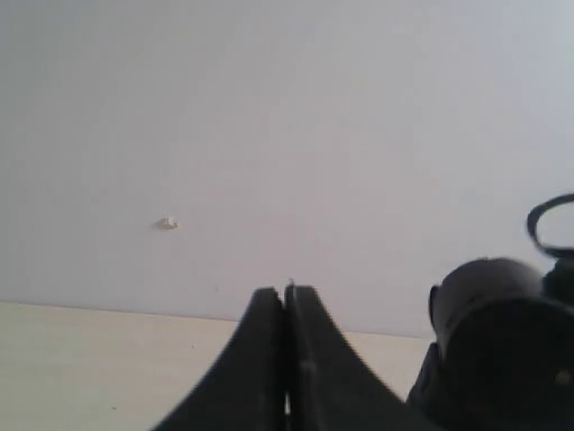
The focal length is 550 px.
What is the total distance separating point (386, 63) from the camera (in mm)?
709

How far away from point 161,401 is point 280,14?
0.447 m

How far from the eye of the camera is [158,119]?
650 millimetres

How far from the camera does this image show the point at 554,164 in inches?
33.38

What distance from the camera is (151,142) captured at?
2.155 feet

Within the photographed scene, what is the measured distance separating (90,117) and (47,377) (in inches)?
11.01

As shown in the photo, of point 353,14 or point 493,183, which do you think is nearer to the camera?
point 353,14

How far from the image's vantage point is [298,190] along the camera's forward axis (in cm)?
73.8

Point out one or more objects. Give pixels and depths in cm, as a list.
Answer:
- blank wall (256, 71): 66.3 cm
- pale table (32, 386): 54.2 cm

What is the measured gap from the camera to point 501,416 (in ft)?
0.817

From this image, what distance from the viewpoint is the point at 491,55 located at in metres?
0.748

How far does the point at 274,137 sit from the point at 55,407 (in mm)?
383

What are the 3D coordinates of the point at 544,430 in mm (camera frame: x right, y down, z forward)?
(109, 91, 245)

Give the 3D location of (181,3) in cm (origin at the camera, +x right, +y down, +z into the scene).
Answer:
(-11.9, -23.7, 60.9)

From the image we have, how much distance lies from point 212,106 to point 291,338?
1.946 feet

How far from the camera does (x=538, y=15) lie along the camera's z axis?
747 millimetres
